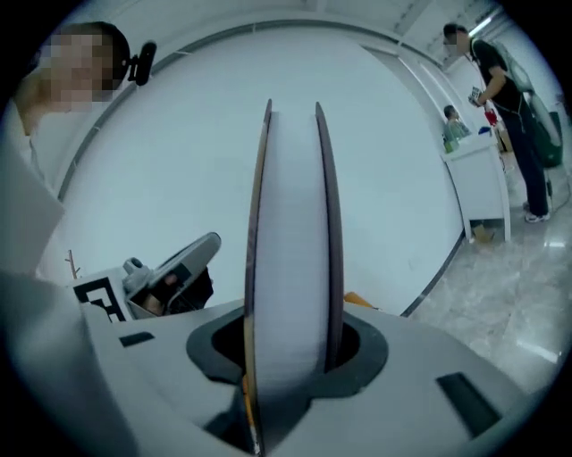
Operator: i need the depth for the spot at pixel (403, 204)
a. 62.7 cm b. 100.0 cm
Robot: a
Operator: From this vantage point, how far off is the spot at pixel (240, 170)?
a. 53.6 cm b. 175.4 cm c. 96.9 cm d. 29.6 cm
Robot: a
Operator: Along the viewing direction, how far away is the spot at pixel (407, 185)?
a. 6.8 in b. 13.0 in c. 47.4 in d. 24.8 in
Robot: d
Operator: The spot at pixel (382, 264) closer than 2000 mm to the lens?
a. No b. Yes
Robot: b
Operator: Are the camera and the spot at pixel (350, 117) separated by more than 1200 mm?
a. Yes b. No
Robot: b
